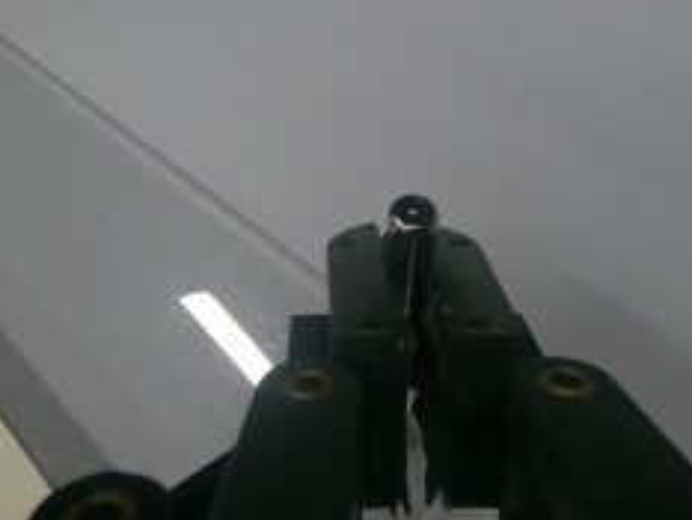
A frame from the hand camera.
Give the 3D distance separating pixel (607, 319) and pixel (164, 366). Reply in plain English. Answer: Straight line: 3.9 inches.
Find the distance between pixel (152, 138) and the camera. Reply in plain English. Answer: I'd say 7.3 inches.
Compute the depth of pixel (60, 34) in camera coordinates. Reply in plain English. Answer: 8.5 inches.
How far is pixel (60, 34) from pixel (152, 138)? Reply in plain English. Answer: Close to 2.6 inches.
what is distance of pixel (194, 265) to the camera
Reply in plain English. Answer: 6.5 inches, roughly.
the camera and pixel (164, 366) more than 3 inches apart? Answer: Yes.
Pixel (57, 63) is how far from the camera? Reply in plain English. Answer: Close to 8.2 inches.
